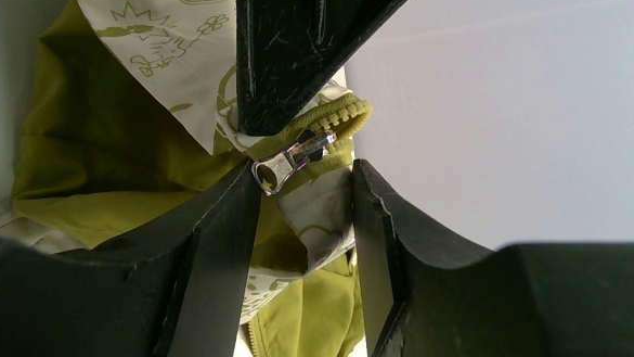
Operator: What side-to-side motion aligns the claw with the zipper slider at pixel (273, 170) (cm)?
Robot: left: 0.9 centimetres
